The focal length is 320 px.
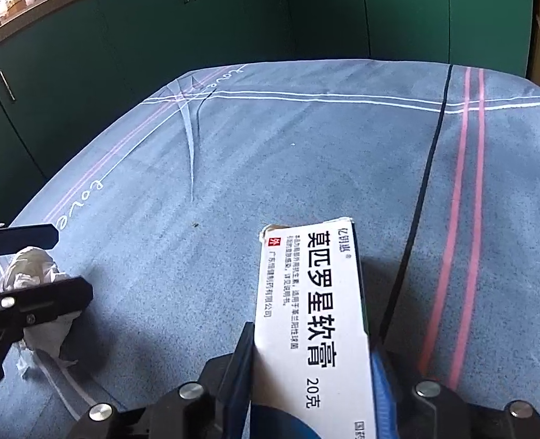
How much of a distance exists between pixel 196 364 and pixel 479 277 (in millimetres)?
140

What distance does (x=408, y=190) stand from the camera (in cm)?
17.7

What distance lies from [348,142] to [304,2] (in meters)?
1.64

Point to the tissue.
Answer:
(32, 268)

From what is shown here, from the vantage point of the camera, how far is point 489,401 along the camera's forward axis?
0.09m

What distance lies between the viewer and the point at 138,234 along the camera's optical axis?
21.3cm

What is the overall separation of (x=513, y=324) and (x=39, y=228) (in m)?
0.29

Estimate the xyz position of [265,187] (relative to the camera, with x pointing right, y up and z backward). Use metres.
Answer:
(-0.003, 0.021, -0.211)

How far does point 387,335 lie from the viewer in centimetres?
12.2

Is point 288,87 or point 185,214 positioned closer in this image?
point 185,214

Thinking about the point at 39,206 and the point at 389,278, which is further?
the point at 39,206

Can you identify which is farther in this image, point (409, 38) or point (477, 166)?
point (409, 38)

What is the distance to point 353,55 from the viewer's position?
5.074 feet

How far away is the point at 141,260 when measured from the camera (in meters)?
0.19

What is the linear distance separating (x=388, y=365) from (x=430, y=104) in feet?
0.80

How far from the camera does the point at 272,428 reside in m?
0.08

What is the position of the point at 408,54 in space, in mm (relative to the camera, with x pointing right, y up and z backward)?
(684, 887, -1394)

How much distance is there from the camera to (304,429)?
0.259 feet
